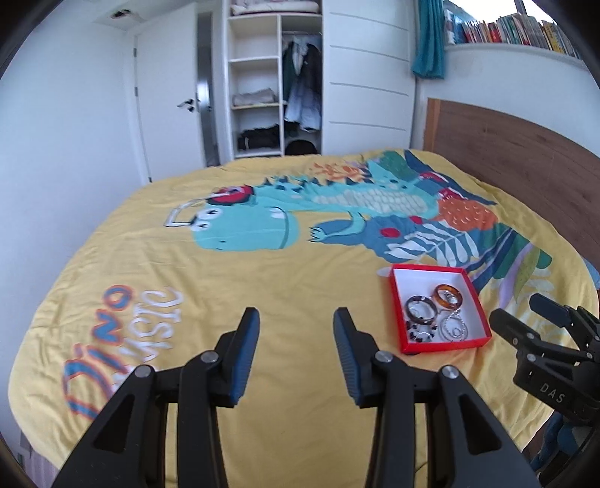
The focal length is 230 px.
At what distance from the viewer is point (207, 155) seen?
69.73 inches

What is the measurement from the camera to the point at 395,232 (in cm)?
65.0

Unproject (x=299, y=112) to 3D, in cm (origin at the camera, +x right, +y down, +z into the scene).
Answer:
(1.3, -99.7, 142.0)

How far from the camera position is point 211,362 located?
73 millimetres

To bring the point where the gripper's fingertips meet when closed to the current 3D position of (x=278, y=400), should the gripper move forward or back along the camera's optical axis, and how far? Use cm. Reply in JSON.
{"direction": "forward", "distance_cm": 17.2}

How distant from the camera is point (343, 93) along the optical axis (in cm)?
131.2

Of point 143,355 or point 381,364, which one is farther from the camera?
point 143,355

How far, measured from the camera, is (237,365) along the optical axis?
7.6 centimetres

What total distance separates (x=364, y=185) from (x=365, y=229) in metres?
0.353

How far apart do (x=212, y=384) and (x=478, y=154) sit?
1.434 m

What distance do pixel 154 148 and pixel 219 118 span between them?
0.772 meters

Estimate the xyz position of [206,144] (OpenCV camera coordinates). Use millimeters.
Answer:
(-786, -940, 1719)

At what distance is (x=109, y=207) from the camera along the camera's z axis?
1517 millimetres

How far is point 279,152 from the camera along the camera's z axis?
160.8 centimetres

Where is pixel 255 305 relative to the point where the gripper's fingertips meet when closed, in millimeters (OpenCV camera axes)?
(-85, 72, 327)

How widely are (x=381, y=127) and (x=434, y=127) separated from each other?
1.368ft

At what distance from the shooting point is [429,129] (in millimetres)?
1244

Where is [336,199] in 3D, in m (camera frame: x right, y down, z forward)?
(0.142, -0.199, 0.820)

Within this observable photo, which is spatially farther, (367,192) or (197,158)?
(197,158)

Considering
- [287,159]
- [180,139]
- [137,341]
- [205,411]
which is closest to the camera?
[205,411]

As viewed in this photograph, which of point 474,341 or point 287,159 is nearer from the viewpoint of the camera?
point 474,341

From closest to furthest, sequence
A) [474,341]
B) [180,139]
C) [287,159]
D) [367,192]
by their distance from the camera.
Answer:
[474,341] < [367,192] < [287,159] < [180,139]

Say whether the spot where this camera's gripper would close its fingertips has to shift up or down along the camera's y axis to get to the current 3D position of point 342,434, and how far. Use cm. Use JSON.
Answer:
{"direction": "down", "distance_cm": 22.6}

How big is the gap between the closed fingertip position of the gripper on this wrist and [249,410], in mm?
265

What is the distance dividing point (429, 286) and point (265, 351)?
0.393 meters

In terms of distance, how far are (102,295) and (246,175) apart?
82.2cm

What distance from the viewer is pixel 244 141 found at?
161.5 centimetres
